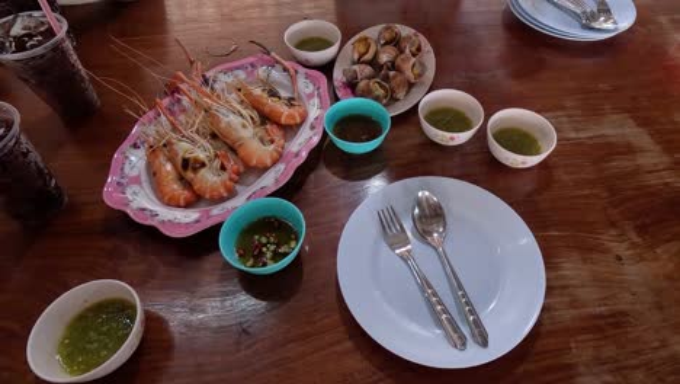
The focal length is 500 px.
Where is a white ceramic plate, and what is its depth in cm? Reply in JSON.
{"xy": [471, 253], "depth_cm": 56.7}
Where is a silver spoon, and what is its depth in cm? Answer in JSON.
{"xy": [436, 239], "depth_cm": 57.3}
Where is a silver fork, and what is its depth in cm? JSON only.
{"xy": [425, 285], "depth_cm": 53.9}
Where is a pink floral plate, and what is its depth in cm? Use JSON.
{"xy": [252, 181], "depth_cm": 65.1}
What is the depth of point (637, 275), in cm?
55.5
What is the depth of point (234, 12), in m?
0.858
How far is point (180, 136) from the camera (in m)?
0.672
